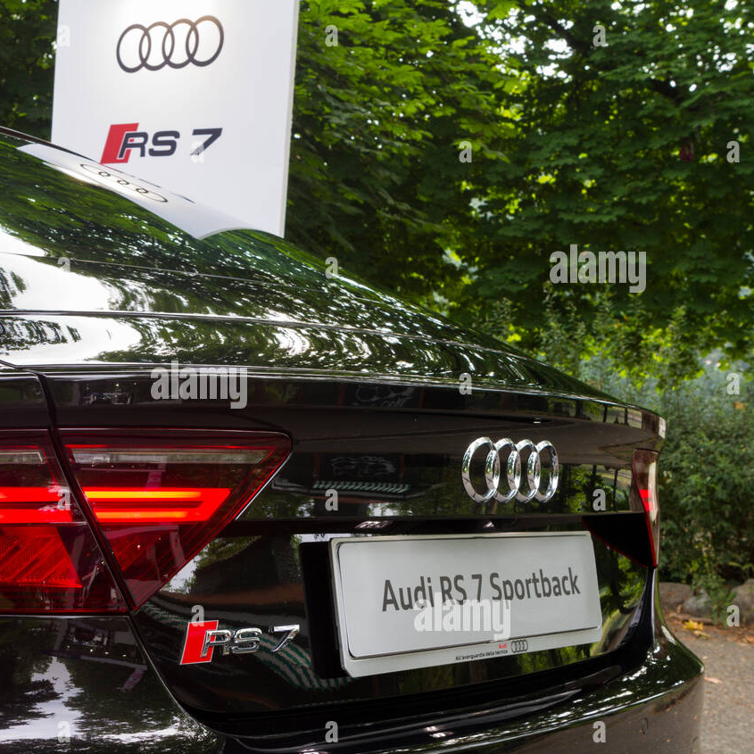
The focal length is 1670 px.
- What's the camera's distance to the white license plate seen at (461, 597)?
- 1.52 metres.
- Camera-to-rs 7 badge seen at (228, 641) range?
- 1.37 metres.
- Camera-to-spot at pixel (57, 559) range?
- 1.31 metres.
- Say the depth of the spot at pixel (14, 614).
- 1.29 metres.
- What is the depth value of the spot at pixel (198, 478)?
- 1.34 metres.
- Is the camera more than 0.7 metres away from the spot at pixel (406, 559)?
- Yes.
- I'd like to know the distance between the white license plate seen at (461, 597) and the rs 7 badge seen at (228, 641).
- 0.26 metres.
